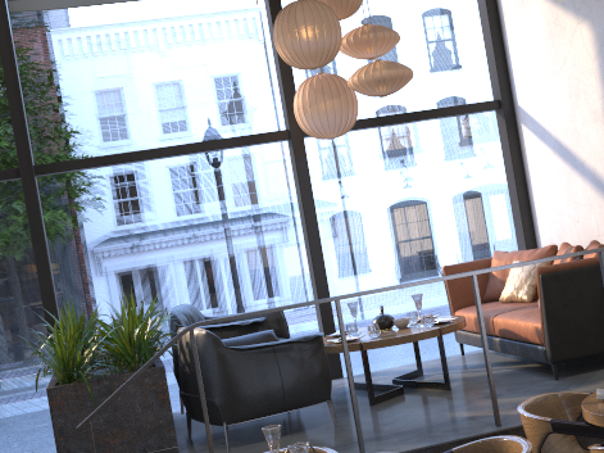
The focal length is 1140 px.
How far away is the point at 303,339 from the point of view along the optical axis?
6.95 metres

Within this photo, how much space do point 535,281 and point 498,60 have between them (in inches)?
81.2

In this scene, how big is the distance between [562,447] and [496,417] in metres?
0.59

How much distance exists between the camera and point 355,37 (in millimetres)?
8152

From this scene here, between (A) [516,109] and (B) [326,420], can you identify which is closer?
(B) [326,420]

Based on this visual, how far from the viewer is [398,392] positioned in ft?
25.4

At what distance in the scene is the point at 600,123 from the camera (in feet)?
25.8

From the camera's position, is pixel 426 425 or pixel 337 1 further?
pixel 337 1

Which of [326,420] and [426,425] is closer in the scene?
[426,425]

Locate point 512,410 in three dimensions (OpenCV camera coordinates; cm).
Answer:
(121, 106, 649)

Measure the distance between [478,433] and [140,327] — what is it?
2.37 metres

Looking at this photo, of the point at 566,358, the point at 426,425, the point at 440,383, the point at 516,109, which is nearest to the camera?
the point at 426,425

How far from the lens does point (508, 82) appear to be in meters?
9.45

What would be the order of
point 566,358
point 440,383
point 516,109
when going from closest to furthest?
point 566,358 → point 440,383 → point 516,109

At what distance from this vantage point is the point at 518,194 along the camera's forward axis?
9439 millimetres

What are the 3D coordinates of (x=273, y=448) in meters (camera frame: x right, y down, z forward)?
(-0.11, 0.92, 4.76)

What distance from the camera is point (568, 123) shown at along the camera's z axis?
8.40 metres

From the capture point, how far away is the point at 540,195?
9197 mm

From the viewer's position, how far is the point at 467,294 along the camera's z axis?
9.16 metres

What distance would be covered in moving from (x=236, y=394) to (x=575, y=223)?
3.21 metres

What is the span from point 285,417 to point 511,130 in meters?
3.30

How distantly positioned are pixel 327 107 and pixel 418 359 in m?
2.01

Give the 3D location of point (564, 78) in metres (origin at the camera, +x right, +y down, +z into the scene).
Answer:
(1.96, -1.10, 8.34)
